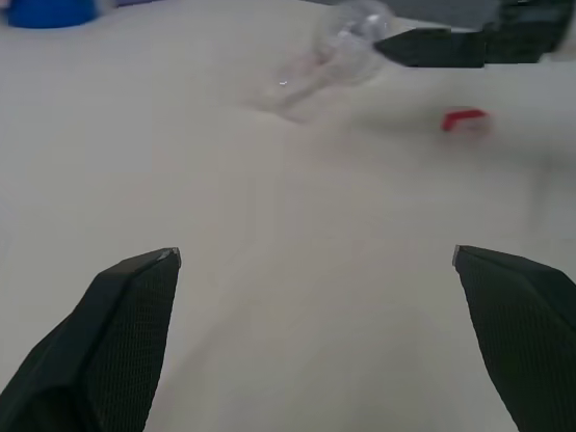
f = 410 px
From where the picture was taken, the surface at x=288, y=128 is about 32cm away.
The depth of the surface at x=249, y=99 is 36cm.
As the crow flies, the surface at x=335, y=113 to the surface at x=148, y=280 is 29cm.
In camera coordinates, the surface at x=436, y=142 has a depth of 31cm.
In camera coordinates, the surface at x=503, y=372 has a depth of 8cm.
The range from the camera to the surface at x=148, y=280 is 8cm.
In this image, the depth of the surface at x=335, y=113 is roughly 35cm.
